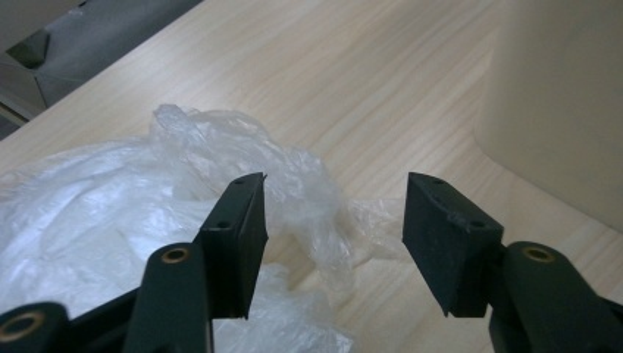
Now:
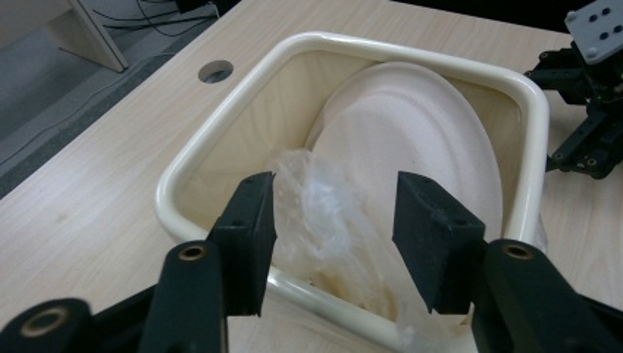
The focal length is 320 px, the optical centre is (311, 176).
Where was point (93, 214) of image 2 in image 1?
[262, 40]
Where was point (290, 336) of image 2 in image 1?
[538, 212]
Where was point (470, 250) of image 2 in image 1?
on the gripper
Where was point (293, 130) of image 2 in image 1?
out of view
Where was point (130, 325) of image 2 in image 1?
on the gripper
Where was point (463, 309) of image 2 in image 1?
on the gripper
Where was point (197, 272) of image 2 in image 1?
on the gripper
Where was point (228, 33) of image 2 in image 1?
out of view
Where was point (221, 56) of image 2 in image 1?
out of view
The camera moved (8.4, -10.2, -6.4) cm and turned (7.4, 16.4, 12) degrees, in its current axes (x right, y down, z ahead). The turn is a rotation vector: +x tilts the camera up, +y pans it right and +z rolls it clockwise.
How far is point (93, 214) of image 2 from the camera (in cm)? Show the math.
Same point in image 1: (262, 40)
Lens distortion: small
Without the rotation = (262, 40) rotated by (-7.4, -16.4, -12) degrees = (141, 99)
Parallax in y = 99 - 214 = -115 px
Pixels from centre = 99 - 176 = -77 px
Depth = (focal length · move down - pixels from centre · move ahead) / parallax = (320 · (-10.2) - (-77) · (-6.4)) / (-115) = (-3264 - 492.8) / (-115) = -3756.8 / (-115) = 32.7 cm
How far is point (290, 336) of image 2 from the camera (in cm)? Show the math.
Same point in image 1: (538, 212)
Lens distortion: small
Without the rotation = (538, 212) rotated by (-7.4, -16.4, -12) degrees = (429, 213)
Parallax in x = 429 - 290 = 139 px
Pixels from centre = 429 - 311 = 118 px
Depth = (focal length · move right - pixels from centre · move ahead) / parallax = (320 · 8.4 - 118 · (-6.4)) / 139 = (2688 - (-755.2)) / 139 = 3443.2 / 139 = 24.8 cm
